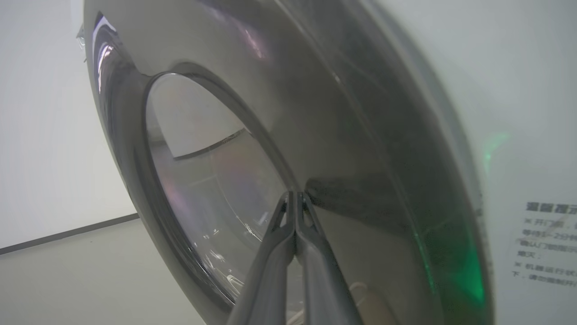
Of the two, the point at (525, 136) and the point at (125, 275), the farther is the point at (125, 275).
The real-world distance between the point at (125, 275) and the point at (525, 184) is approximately 1182 mm.
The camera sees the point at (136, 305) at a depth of 738 mm.
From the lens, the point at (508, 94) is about 84 mm away.
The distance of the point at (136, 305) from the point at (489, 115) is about 1021 mm.
